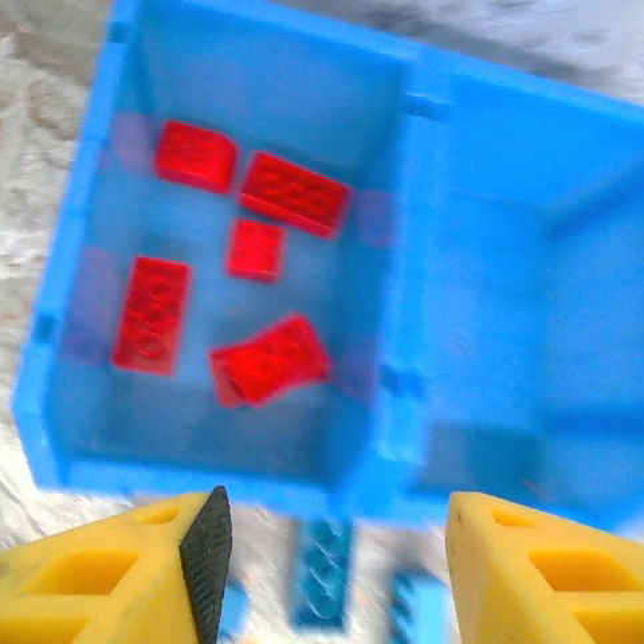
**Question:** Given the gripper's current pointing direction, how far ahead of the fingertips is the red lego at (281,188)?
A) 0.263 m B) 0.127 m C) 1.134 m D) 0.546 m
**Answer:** A) 0.263 m

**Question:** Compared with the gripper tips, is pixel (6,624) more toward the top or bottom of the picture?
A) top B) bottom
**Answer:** B) bottom

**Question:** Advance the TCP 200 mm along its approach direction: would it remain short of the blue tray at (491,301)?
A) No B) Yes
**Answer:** B) Yes

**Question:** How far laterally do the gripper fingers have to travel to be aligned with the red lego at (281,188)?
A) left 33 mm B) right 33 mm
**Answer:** A) left 33 mm

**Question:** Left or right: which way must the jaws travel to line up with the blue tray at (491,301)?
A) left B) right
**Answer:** B) right

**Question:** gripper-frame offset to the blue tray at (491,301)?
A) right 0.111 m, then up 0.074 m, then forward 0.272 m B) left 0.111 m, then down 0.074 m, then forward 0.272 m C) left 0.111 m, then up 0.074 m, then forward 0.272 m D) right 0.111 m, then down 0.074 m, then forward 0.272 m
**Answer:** D) right 0.111 m, then down 0.074 m, then forward 0.272 m

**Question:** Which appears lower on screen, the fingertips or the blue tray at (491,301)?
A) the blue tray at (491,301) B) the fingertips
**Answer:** B) the fingertips

